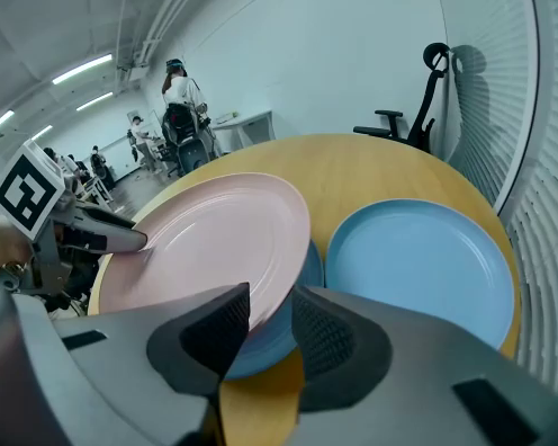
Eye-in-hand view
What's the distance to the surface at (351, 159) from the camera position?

18.0 inches

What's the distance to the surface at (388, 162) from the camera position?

15.9 inches

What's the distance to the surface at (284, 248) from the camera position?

5.9 inches

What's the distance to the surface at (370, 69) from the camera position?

40.1 inches

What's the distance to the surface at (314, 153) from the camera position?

21.2 inches

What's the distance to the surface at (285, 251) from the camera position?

5.8 inches

